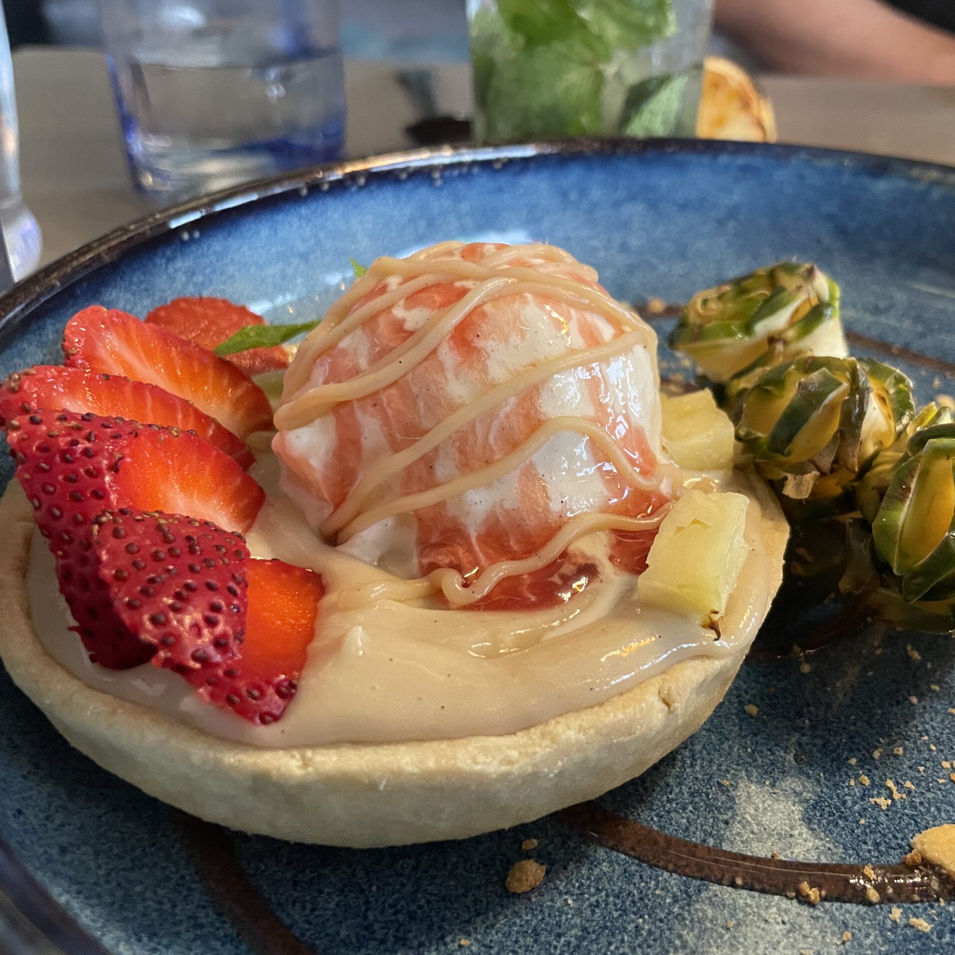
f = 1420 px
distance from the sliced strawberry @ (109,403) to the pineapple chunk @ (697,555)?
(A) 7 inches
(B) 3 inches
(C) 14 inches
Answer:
(B) 3 inches
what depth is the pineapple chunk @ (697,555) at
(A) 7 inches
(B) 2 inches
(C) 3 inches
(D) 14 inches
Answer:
(A) 7 inches
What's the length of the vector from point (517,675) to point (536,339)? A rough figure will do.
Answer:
2 inches
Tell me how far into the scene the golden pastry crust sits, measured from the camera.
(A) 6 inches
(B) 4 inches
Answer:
(A) 6 inches
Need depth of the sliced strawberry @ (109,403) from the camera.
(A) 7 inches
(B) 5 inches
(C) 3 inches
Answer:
(A) 7 inches
